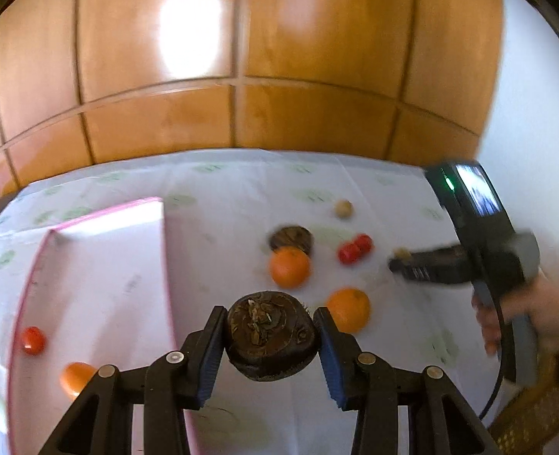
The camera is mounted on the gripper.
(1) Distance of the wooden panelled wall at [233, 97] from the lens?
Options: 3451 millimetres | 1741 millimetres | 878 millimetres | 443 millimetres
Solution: 443 millimetres
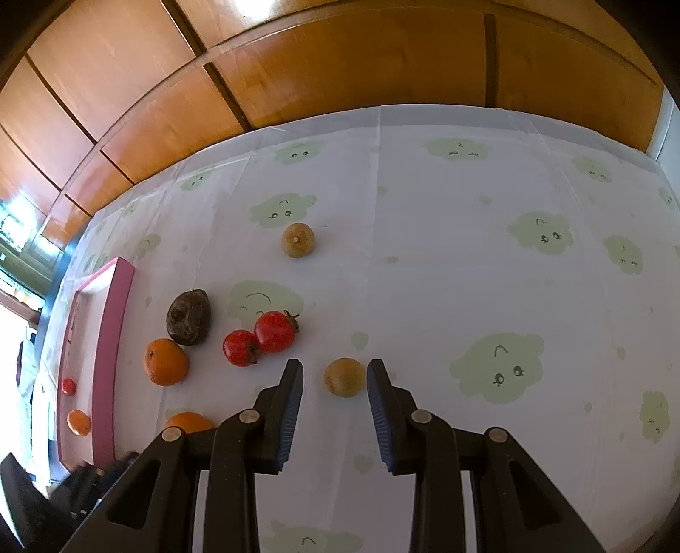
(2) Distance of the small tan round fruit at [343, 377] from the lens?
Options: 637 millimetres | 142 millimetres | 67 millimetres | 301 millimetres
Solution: 142 millimetres
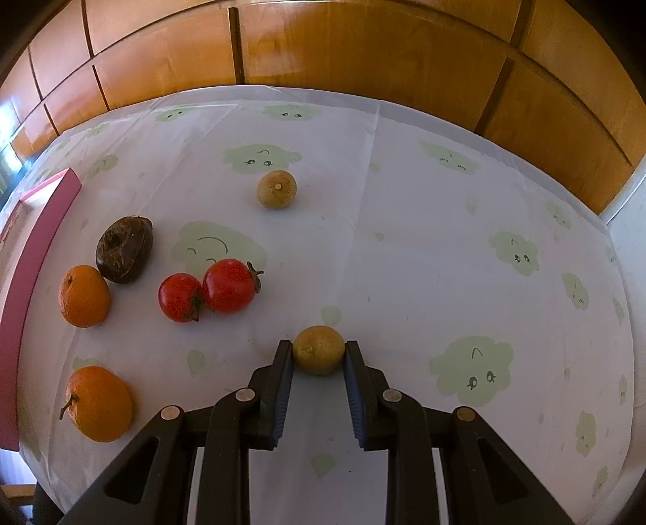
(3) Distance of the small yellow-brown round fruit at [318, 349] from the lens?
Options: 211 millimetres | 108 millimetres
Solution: 108 millimetres
